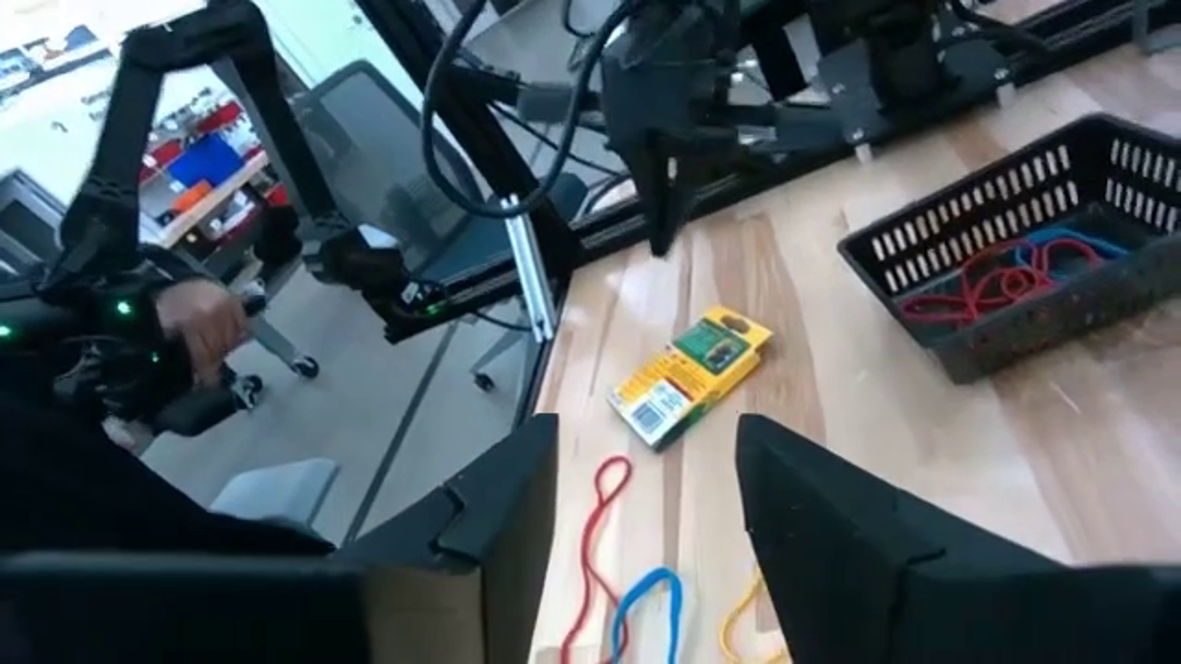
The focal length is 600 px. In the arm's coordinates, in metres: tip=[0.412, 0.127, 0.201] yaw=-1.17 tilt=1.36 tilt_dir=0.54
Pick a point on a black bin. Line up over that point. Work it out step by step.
Black bin: at (1089, 185)
Spot straight below the gripper: below the picture
Offset right in the picture: about 0.214 m
Offset up in the picture: about 0.256 m
Picture right, in the arm's axes = (cos(yaw), sin(yaw)) = (cos(-1.17), sin(-1.17)) = (0.390, -0.921)
Picture up, in the arm's axes = (-sin(yaw), cos(yaw)) = (0.921, 0.390)
Move = offset right * picture right + offset up * picture up = 0.214 * (0.390, -0.921) + 0.256 * (0.921, 0.390) = (0.319, -0.097) m
New position = tip + move = (0.412, 0.127) + (0.319, -0.097) = (0.731, 0.030) m
Length of the move = sqrt(0.319^2 + (-0.097)^2) = 0.333 m
Lined up before the move (within 0.02 m)? 0.333 >= 0.02, so no
